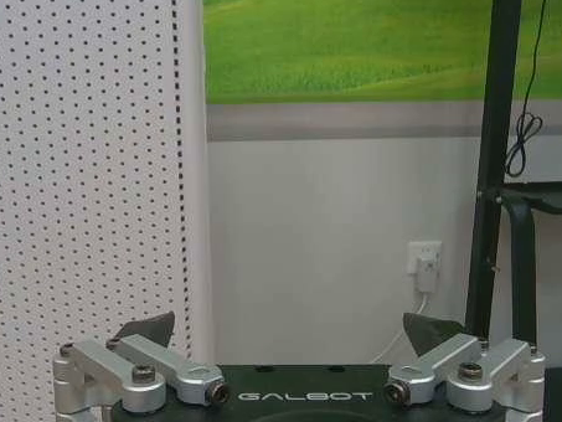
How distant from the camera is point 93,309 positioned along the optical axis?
0.635m

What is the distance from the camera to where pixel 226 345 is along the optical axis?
1231 mm

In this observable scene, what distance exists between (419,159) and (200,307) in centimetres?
72.4

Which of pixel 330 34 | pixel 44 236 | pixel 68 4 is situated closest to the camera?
pixel 68 4

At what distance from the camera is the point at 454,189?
1.202m

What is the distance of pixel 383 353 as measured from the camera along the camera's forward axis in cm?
128.1

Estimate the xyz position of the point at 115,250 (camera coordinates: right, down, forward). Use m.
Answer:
(-0.212, 0.050, 0.621)

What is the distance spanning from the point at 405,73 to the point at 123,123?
748mm

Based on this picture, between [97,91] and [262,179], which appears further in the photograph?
[262,179]

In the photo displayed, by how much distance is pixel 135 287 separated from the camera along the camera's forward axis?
0.634 meters

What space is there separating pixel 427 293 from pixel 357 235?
0.799 ft

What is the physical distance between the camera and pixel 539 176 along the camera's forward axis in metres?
1.216

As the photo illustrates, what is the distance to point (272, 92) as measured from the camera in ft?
3.628

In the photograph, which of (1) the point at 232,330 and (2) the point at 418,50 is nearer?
(2) the point at 418,50

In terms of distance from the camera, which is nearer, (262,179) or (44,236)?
(44,236)

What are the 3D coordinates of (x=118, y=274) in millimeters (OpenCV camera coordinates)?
(-211, 83, 628)

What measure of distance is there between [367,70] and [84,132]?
0.722 meters

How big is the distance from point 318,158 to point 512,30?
477 mm

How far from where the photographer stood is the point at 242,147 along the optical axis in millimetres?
1126

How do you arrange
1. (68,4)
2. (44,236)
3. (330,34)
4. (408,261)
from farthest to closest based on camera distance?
(408,261) → (330,34) → (44,236) → (68,4)

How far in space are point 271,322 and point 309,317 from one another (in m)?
0.098

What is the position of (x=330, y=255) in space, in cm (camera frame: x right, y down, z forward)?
(12.2, 10.9, 120.8)

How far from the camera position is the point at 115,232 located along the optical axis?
617 mm
